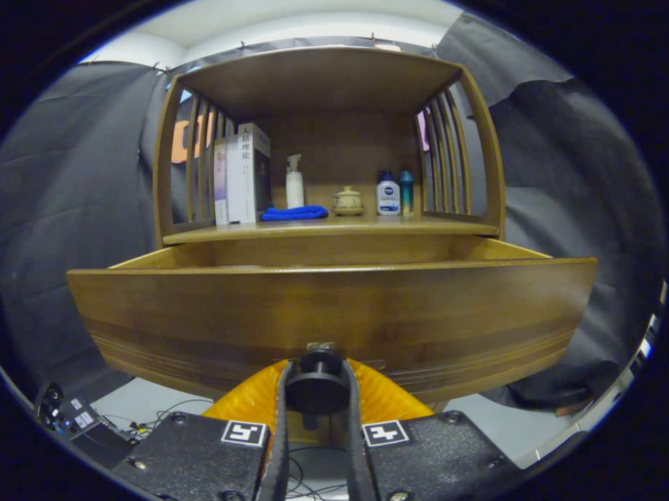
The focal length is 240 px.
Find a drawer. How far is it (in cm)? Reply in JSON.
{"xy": [330, 307], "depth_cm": 15.0}
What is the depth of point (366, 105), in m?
0.488
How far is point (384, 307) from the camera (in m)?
0.150
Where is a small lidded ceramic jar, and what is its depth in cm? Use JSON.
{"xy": [347, 200], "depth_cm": 54.8}
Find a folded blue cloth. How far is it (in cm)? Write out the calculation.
Pixel: (294, 214)
Edge pixels: (261, 214), (328, 212)
Apparent span = √((328 - 261)² + (214 - 212)²) = 67 px
Actual span ≈ 14.4 cm
Depth = focal length · actual span / apparent span = 240 · 14.4 / 67 = 51.6 cm
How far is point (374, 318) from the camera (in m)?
0.152
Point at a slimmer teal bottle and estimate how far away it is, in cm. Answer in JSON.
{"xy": [406, 193], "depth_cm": 58.8}
